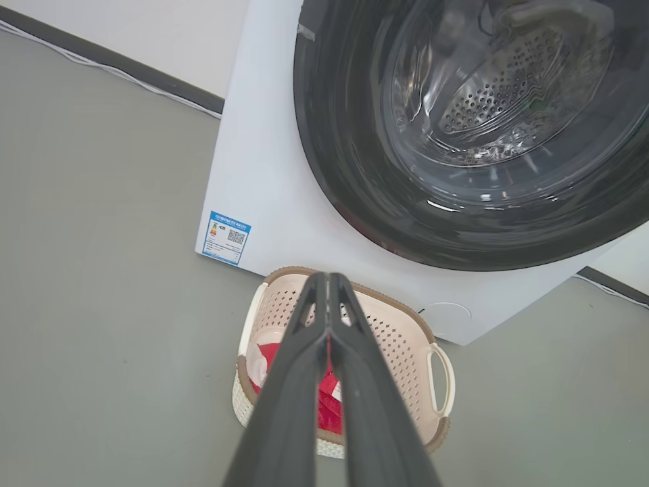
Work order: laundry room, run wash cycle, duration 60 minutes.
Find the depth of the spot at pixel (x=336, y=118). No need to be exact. 38 centimetres
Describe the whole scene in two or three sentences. A white front-loading washing machine with a large dark round door stands on a grey floor against a pale wall. A light-coloured basket with holes and a brown rim sits in front of it with some cloth inside. Dark gripper fingers reach into view from the bottom, over the basket.
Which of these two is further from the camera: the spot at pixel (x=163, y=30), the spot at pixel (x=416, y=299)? the spot at pixel (x=163, y=30)
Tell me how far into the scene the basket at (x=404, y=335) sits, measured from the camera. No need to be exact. 56 centimetres
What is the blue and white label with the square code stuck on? The front of the washing machine
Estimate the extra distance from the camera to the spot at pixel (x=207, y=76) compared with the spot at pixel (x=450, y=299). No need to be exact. 32 centimetres
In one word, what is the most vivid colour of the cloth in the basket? Red
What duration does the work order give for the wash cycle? The work order gives a duration of 60 minutes.
